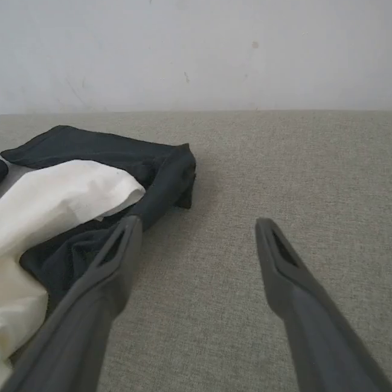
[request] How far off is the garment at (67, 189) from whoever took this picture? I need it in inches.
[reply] 9.1
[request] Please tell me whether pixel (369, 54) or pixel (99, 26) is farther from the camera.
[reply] pixel (99, 26)
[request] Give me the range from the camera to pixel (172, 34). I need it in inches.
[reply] 18.6
